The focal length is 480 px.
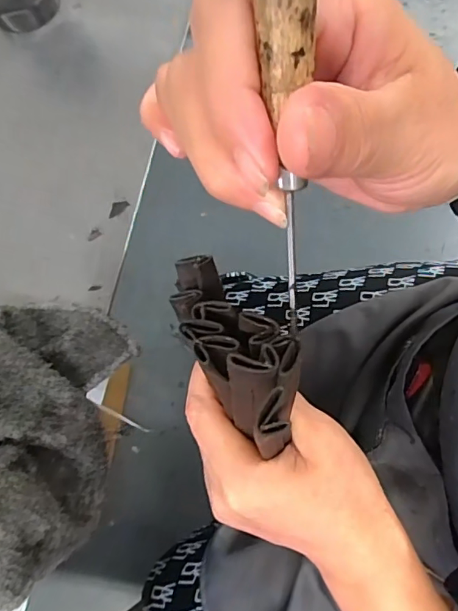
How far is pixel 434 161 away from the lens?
136 millimetres

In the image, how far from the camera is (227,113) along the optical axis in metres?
0.115

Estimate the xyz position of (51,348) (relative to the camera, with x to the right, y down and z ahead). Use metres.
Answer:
(-0.081, 0.021, 0.249)

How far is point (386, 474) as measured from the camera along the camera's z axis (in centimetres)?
37.1

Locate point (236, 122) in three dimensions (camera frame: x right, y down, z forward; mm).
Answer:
(3, -43, 115)

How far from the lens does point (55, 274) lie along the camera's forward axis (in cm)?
27.5

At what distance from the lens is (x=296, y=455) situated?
21.5 centimetres

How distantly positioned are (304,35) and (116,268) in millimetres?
183

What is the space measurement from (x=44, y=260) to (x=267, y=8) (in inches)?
8.03

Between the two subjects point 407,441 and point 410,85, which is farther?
point 407,441

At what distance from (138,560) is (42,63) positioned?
1.072 m

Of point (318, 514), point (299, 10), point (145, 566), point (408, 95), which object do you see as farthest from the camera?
point (145, 566)

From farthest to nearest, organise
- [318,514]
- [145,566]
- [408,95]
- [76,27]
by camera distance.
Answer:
[145,566] > [76,27] > [318,514] > [408,95]

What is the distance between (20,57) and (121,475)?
986 mm

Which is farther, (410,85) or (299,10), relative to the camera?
(410,85)

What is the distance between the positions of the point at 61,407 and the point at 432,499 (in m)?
0.277

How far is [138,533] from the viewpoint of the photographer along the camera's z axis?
1136mm

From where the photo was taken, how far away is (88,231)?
0.916 ft

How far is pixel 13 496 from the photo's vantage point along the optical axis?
215 millimetres

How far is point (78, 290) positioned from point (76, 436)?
0.248 ft

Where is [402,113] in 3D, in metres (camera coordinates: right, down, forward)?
(0.047, -0.051, 0.123)

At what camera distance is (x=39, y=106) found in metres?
0.314

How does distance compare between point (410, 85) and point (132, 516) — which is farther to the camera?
point (132, 516)
